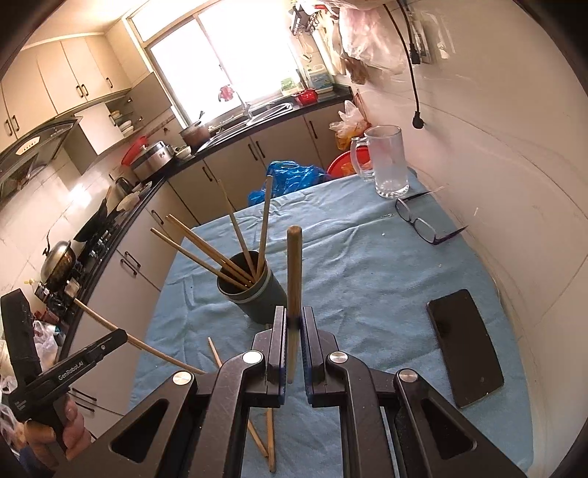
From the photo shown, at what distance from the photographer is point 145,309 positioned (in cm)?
103.6

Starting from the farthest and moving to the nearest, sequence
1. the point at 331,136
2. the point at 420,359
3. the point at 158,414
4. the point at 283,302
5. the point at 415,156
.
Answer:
the point at 331,136 → the point at 415,156 → the point at 283,302 → the point at 420,359 → the point at 158,414

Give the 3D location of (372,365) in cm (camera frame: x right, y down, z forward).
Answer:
(10.7, 14.6, 25.6)

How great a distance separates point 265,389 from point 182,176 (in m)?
1.702

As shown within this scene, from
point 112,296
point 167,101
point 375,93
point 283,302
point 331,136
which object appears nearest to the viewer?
point 283,302

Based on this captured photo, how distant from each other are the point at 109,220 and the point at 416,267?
1.594 m

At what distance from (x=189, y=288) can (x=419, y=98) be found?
797 mm

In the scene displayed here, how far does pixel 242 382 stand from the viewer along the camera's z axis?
64mm

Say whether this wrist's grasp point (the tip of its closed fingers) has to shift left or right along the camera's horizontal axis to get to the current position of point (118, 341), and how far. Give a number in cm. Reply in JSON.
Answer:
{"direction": "left", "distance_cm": 19.3}

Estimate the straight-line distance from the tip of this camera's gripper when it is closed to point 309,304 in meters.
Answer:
0.238

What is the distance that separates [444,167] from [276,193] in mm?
677

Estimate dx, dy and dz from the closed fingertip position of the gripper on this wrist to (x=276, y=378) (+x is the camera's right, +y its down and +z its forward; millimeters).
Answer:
(-6, 7, -59)

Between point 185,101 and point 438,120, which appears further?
point 185,101

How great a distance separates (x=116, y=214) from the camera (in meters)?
1.289

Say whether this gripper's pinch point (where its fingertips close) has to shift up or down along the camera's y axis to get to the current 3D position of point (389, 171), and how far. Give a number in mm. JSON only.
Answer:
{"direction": "up", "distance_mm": 211}

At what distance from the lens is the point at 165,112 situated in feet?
4.876

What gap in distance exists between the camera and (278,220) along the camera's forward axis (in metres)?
0.550

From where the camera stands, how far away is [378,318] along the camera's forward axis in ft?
0.979

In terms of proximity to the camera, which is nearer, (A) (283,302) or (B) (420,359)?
(B) (420,359)

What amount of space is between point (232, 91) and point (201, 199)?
876 millimetres

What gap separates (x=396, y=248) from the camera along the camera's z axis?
0.367m

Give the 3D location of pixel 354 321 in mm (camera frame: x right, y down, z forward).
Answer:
(94, 98, 311)

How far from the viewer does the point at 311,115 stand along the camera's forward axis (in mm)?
1194

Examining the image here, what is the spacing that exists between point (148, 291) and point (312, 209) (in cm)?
107.7

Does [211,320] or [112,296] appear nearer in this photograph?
[211,320]

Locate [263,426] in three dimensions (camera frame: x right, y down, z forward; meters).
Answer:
(-0.036, 0.236, 0.242)

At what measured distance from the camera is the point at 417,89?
428mm
